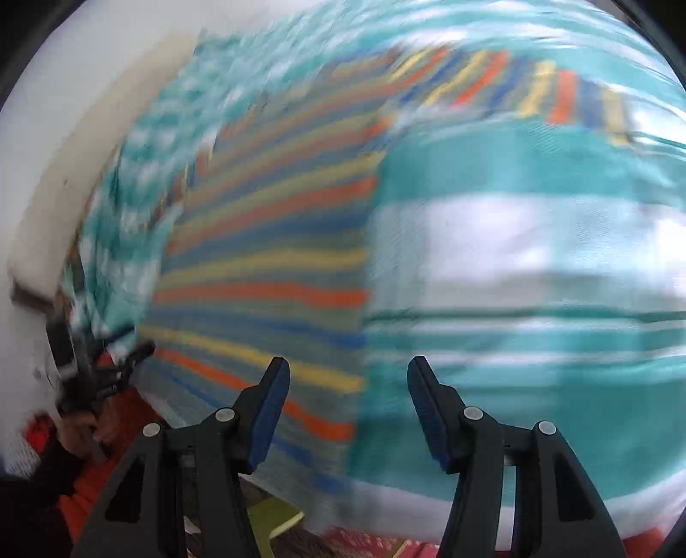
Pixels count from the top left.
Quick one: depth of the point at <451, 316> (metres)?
0.134m.

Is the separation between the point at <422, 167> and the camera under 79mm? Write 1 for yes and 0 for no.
0

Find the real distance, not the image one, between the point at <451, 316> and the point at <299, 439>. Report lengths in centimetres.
11.7cm.

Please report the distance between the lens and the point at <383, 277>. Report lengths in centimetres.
16.4cm.

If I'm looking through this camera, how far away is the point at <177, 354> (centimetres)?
25.8cm.

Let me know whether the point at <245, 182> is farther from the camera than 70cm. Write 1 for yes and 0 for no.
0

